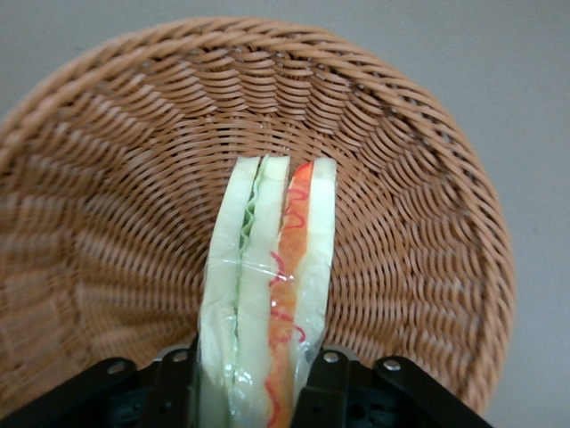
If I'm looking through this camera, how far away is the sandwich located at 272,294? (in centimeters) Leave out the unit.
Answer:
13.4
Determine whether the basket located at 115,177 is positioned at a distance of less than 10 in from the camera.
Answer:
yes
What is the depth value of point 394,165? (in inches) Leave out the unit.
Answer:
7.8
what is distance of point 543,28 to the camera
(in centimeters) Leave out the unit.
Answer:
22.0
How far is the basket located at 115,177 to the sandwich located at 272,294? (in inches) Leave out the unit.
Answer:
5.4
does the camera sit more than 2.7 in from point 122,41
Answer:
yes
